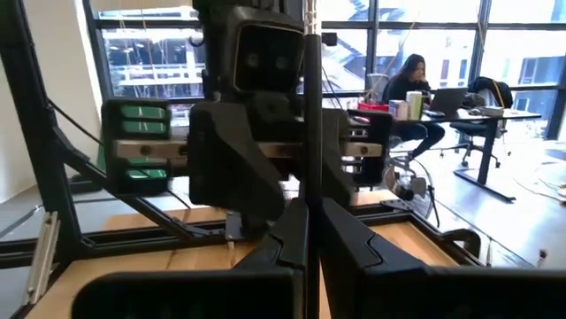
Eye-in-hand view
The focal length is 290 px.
Operator: The slim dark brush at [309, 97] — depth (cm)?
Robot: 10.2
Operator: What's the depth to the thin brush handle at [309, 182] (cm)?
Robot: 10.2
Operator: How far is the thin brush handle at [309, 182] located from the slim dark brush at [309, 97] (cm)?
Robot: 3.0
Operator: For this image, determine the depth of the spot at [484, 228]. Answer in cm.
Robot: 222.4
